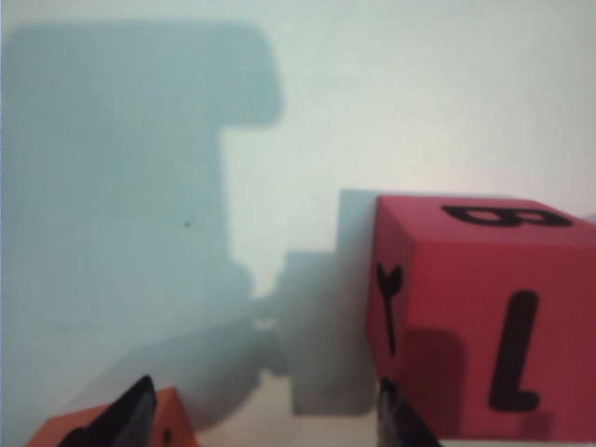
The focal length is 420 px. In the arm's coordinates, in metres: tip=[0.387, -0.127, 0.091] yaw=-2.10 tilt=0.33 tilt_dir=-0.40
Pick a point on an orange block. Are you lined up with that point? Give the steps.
Orange block: pixel (170, 421)
Where the gripper would land: (288, 300)
Offset right in the image ≈ -0.040 m
Offset up in the image ≈ -0.042 m
Image right, in the arm's axes = (cos(yaw), sin(yaw)) = (cos(-2.10), sin(-2.10)) = (-0.505, -0.863)
Image up, in the arm's axes = (-sin(yaw), cos(yaw)) = (0.863, -0.505)
Move = offset right × image right + offset up × image up = -0.040 × (-0.505, -0.863) + (-0.042) × (0.863, -0.505) = (-0.016, 0.056) m
Goal = tip + move = (0.387, -0.127) + (-0.016, 0.056) = (0.371, -0.071) m
Length of the move = √((-0.016)² + 0.056²) = 0.058 m
Lined up (within 0.02 m)? 0.058 ≥ 0.02, so no
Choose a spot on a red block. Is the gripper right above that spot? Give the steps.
Red block: pixel (480, 328)
Where the gripper would land: (288, 300)
Offset right in the image ≈ 0.048 m
Offset up in the image ≈ 0.014 m (as if seen from straight overhead; perspective puts the point's pixel below the landing spot)
Image right, in the arm's axes = (cos(yaw), sin(yaw)) = (cos(-2.10), sin(-2.10)) = (-0.505, -0.863)
Image up, in the arm's axes = (-sin(yaw), cos(yaw)) = (0.863, -0.505)
Move = offset right × image right + offset up × image up = 0.048 × (-0.505, -0.863) + 0.014 × (0.863, -0.505) = (-0.012, -0.048) m
Goal = tip + move = (0.387, -0.127) + (-0.012, -0.048) = (0.375, -0.175) m
Length of the move = √((-0.012)² + (-0.048)²) = 0.049 m
Lined up (within 0.02 m)? 0.049 ≥ 0.02, so no
